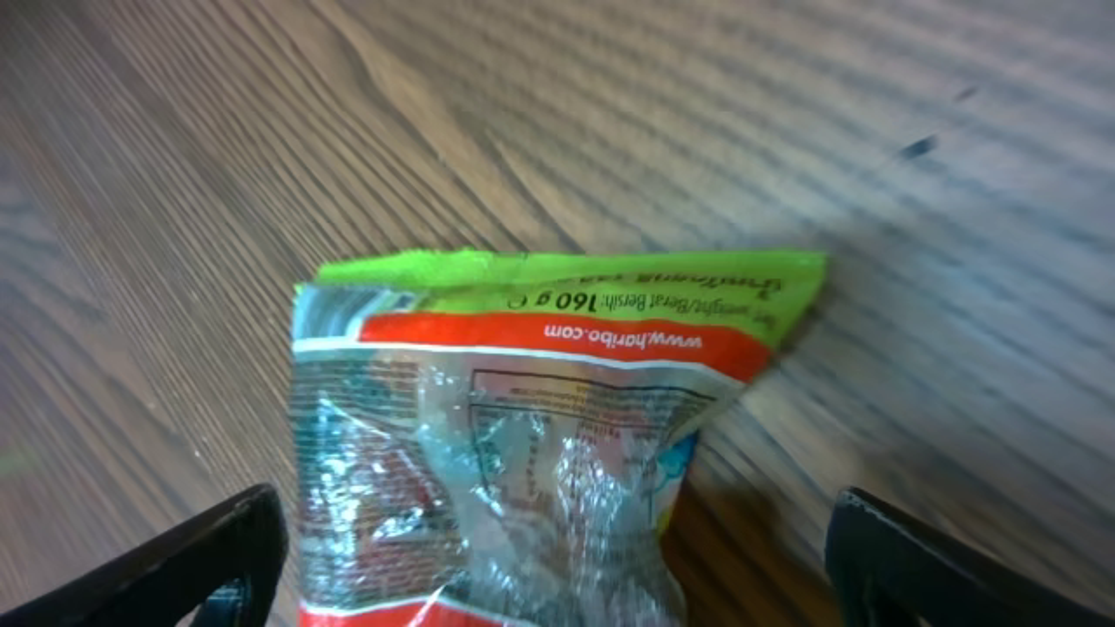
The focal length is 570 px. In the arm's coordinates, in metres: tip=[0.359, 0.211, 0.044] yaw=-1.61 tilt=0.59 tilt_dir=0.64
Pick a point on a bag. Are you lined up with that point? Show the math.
Bag: at (513, 377)
Going straight down, the gripper lands at: (582, 493)
Offset right in the image ≈ -0.014 m
Offset up in the image ≈ 0.022 m
Image right, in the arm's axes = (cos(yaw), sin(yaw)) = (cos(-1.61), sin(-1.61)) = (-0.039, -0.999)
Image up, in the arm's axes = (-sin(yaw), cos(yaw)) = (0.999, -0.039)
Move = offset right × image right + offset up × image up = -0.014 × (-0.039, -0.999) + 0.022 × (0.999, -0.039) = (0.023, 0.013) m
Goal = tip + move = (0.359, 0.211) + (0.023, 0.013) = (0.382, 0.224) m
Distance to move = √(0.023² + 0.013²) = 0.026 m
Lined up (within 0.02 m)? 0.026 ≥ 0.02, so no
